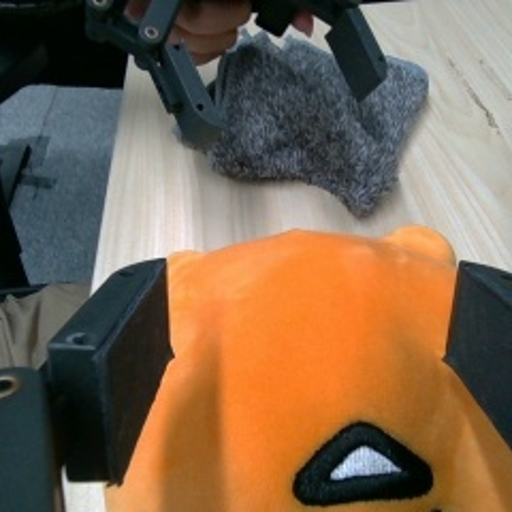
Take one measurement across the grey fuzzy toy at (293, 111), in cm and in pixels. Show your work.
True size ≈ 12.5 cm
Endpoints: (213, 86), (400, 145)
Size in pixels = √((400 − 213)² + (145 − 86)²) = 196 px
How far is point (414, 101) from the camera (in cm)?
30.9
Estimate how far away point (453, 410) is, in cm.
9.7
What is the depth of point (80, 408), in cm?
6.6
